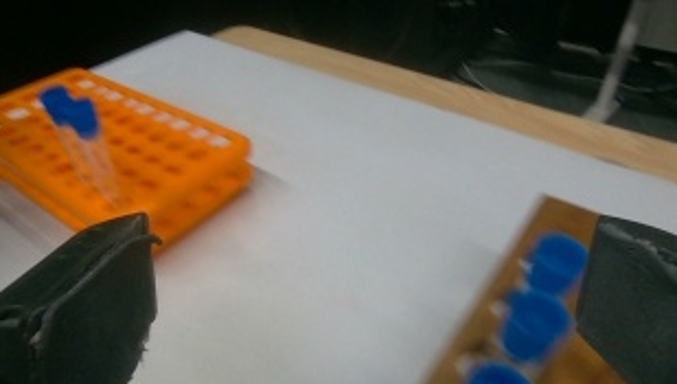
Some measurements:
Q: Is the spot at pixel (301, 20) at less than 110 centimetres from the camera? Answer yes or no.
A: No
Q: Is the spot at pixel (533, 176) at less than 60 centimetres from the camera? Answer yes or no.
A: Yes
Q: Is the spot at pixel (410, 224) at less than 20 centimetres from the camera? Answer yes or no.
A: No
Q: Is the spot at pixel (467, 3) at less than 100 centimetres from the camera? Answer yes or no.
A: No
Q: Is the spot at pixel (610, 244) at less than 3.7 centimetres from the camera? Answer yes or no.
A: No
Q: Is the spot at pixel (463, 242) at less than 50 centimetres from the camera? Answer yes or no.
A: Yes
